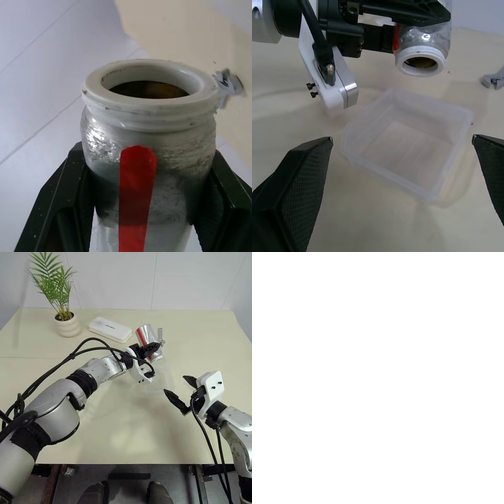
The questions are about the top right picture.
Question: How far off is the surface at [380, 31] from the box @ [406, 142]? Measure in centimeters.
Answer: 12.7 cm

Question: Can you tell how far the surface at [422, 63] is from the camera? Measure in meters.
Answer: 0.174 m

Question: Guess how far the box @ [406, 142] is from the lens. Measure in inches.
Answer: 9.7 in

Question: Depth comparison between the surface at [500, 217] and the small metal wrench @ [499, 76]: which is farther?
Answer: the small metal wrench @ [499, 76]

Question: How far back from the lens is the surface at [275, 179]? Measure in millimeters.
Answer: 64 mm

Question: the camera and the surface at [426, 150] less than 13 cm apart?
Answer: no

